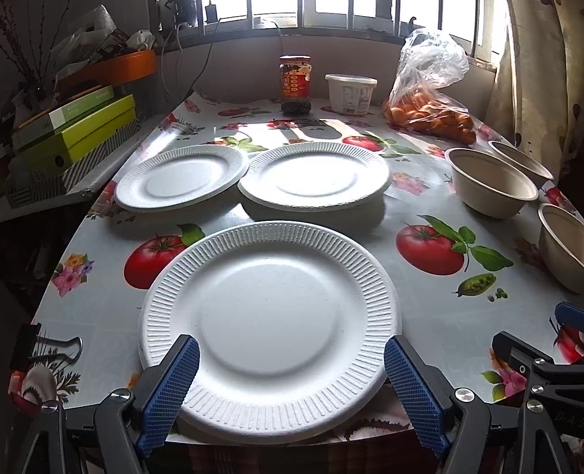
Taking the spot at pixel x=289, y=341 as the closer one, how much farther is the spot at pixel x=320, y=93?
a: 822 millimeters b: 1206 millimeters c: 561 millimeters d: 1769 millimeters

c

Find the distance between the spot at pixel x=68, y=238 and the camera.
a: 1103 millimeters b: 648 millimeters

b

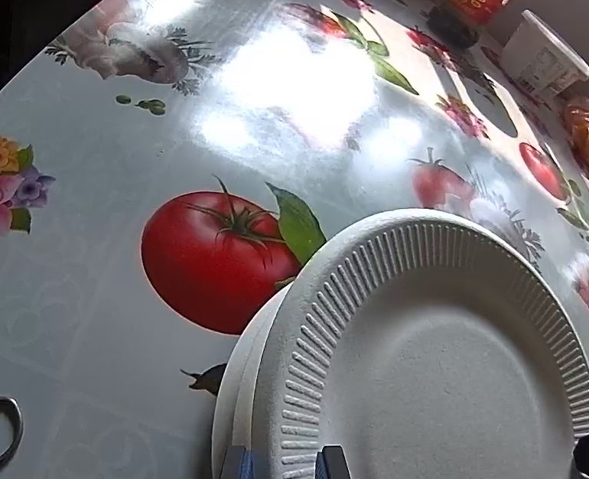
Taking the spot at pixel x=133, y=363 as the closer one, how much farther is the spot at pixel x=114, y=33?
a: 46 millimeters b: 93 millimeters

b

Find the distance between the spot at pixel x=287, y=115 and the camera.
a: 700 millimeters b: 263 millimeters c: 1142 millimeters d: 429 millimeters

b

